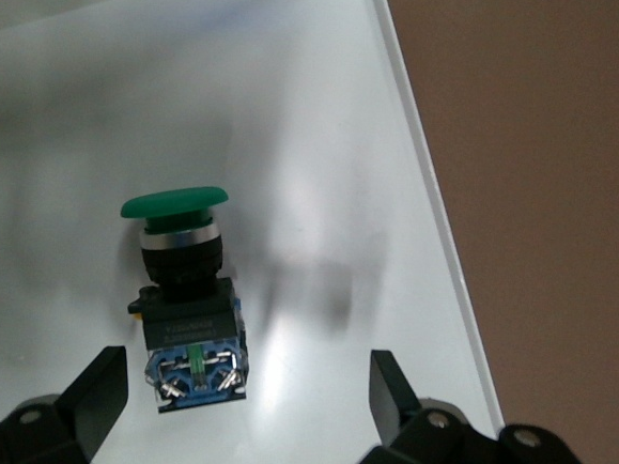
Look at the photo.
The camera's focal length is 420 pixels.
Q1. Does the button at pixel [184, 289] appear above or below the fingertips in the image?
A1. Above.

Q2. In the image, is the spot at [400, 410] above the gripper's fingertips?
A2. No.

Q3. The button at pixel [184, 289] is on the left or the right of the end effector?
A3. Left.

